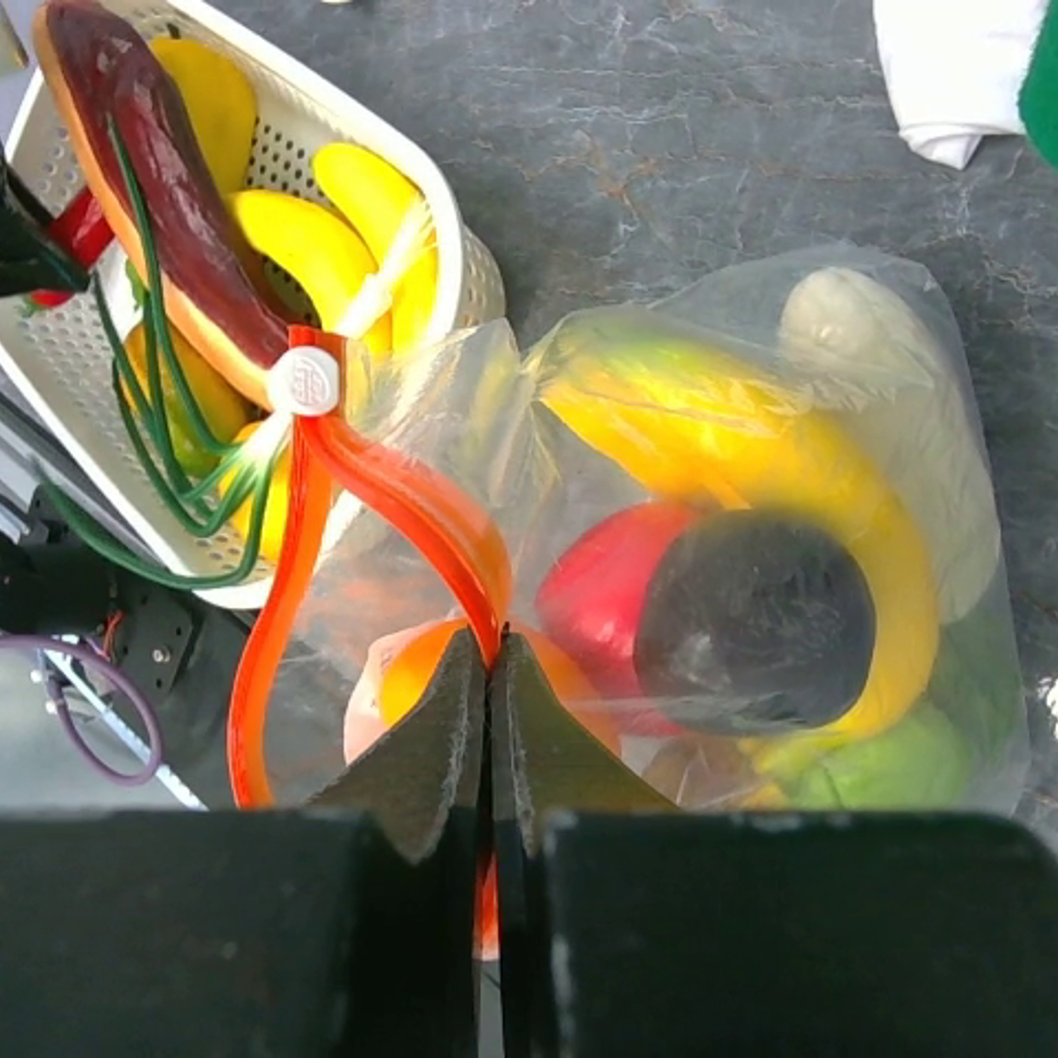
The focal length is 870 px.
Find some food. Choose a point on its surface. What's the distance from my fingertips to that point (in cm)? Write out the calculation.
Where the fingertips would meet: at (491, 652), depth ≈ 14.9 cm
Food: at (106, 82), depth ≈ 42.5 cm
Forward = object depth - fingertip depth = 42.5 - 14.9 = 27.6 cm
Right of the fingertips ≈ -19.5 cm
Down from the fingertips ≈ -24.4 cm
Total distance = √(forward² + right² + down²) = √(27.6² + (-19.5)² + (-24.4)²) = 41.7 cm
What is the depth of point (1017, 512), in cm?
32.6
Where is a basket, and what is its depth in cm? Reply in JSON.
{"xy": [54, 351], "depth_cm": 53.9}
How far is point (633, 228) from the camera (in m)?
0.407
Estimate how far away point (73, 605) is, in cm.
55.1
